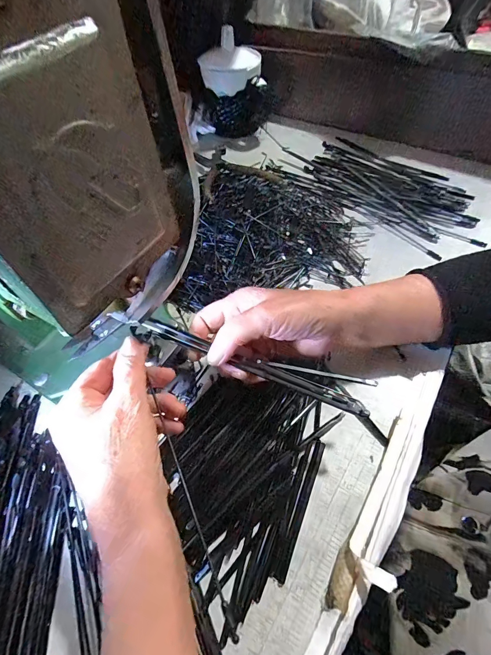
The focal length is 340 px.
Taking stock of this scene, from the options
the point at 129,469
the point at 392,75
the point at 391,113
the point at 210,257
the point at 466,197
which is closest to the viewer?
the point at 129,469

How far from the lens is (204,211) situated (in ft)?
1.370

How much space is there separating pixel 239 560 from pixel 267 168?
478 millimetres

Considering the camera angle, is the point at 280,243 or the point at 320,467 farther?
the point at 280,243

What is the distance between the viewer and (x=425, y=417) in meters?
0.287

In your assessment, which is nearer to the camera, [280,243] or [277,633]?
[277,633]

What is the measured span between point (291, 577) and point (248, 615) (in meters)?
0.036

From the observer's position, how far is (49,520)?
0.263 m

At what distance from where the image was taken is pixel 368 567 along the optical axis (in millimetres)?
218

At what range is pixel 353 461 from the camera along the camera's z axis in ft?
0.890

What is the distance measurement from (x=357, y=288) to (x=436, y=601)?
0.727ft

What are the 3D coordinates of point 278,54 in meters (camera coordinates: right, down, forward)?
(0.053, -0.433, 0.541)

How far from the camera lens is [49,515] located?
265 millimetres

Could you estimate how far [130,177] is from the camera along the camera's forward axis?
0.157 metres

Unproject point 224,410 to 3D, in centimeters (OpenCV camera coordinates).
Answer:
(-1.8, 7.3, 30.0)

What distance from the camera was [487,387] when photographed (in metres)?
0.558

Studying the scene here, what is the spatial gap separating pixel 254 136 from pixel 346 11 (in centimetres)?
23.7

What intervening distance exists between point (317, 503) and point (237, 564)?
0.071 m

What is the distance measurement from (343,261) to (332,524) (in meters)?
0.265

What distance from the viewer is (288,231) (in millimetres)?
412

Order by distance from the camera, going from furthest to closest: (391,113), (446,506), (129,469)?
1. (391,113)
2. (446,506)
3. (129,469)

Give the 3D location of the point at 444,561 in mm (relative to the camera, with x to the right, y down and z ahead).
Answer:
(141, 166, 241)
